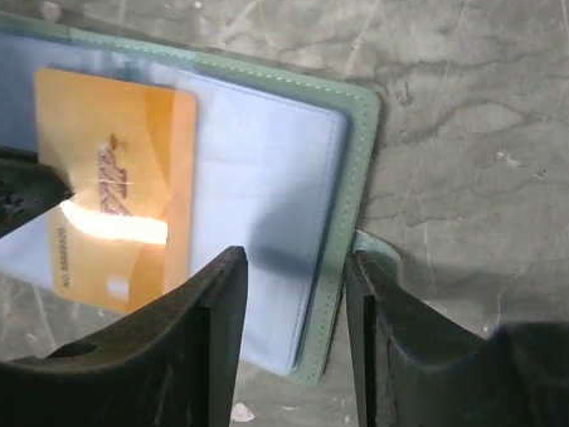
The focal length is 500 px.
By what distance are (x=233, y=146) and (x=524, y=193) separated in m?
0.086

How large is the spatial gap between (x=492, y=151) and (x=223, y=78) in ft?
0.266

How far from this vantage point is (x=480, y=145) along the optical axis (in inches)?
5.09

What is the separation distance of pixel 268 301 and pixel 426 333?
9.6 cm

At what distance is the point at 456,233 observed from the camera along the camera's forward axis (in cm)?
14.0

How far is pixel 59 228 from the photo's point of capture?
18.2cm

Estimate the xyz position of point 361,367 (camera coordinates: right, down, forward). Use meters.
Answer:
(0.017, 0.034, 0.110)

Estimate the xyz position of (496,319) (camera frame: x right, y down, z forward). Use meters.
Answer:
(0.063, 0.032, 0.144)

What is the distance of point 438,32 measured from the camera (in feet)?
0.406

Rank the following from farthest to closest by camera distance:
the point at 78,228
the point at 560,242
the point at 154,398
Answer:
the point at 78,228, the point at 560,242, the point at 154,398

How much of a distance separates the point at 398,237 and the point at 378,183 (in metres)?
0.018

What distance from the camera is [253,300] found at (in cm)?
17.4

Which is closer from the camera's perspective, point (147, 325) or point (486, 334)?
point (147, 325)

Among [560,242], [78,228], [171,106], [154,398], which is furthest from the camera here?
[78,228]

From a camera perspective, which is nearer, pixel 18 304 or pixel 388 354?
pixel 388 354

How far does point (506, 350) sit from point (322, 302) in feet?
0.427

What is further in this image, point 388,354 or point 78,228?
point 78,228

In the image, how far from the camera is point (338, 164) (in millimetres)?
146

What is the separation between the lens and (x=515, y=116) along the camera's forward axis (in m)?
0.124

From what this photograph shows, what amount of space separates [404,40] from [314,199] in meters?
0.053

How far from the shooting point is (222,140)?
15.6cm

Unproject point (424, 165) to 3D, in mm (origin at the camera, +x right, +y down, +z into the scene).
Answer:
(39, -13, 137)

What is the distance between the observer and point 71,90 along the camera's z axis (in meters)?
0.159
